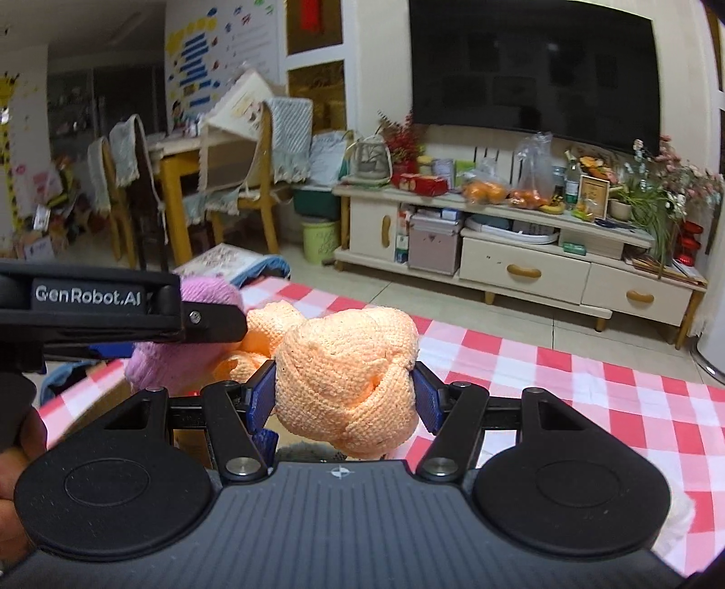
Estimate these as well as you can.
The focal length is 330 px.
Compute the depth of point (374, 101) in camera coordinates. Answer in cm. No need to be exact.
I'd say 143 cm.

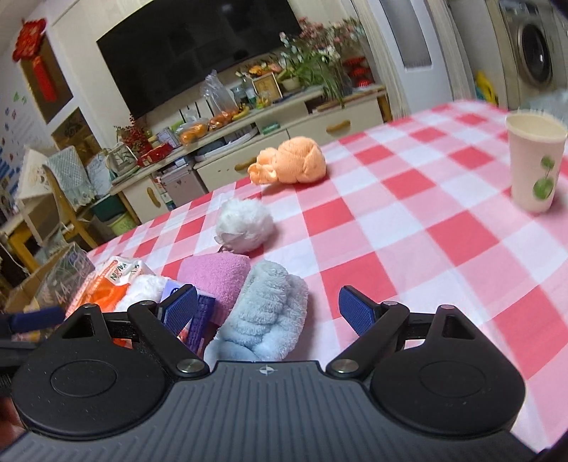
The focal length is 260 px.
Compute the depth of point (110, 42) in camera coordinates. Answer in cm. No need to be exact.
I'd say 109 cm.

